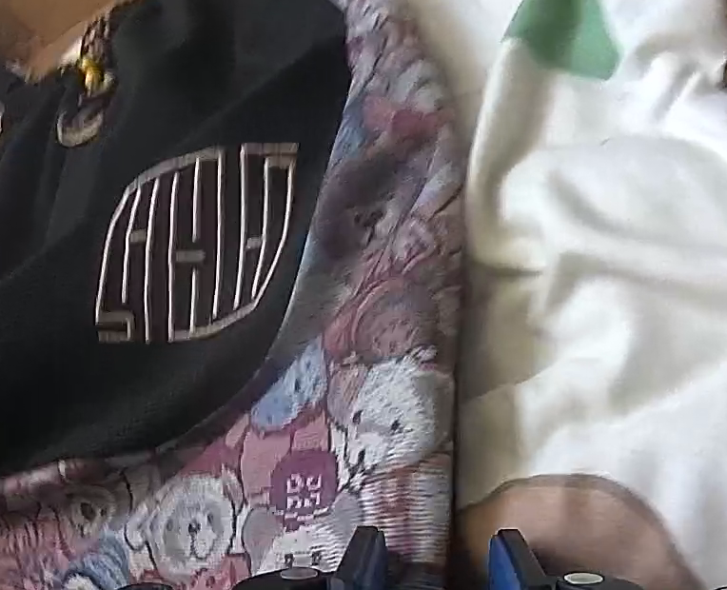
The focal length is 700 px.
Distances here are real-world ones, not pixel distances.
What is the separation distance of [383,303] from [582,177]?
2.81 inches

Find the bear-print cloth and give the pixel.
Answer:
(298, 494)

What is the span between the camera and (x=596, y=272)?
0.18 meters

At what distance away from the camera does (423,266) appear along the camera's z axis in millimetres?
198

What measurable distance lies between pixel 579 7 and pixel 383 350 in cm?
15.0

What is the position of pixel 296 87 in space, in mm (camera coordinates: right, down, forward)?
(-29, -87, 286)

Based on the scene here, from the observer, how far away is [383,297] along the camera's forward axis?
19.2cm

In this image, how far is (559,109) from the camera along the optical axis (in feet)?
0.72

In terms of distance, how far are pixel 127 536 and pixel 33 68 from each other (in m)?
0.75

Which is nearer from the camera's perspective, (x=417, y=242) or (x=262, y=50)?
(x=417, y=242)

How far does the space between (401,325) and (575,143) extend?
0.277 feet

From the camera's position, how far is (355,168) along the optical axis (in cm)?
23.5

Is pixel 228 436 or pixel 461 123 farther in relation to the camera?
pixel 461 123

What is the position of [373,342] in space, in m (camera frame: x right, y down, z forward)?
(0.003, 0.012, 0.182)

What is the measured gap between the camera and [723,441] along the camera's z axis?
0.474ft

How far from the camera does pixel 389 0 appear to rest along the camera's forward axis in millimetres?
284

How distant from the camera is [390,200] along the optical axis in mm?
224

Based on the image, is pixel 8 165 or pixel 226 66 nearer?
pixel 226 66
